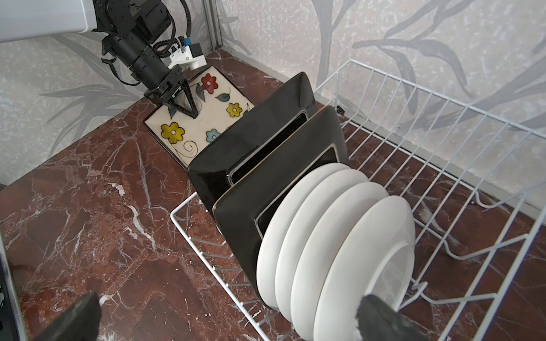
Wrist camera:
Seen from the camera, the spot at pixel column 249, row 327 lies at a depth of 39.5 centimeters.
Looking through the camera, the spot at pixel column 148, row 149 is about 57.6 centimeters away.
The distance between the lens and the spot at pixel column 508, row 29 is 40.9 centimeters.
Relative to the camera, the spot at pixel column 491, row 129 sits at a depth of 49.8 centimeters.
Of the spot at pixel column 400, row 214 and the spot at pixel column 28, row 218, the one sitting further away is the spot at pixel column 28, row 218.
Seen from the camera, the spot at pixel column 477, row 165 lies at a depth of 54.0 centimeters.
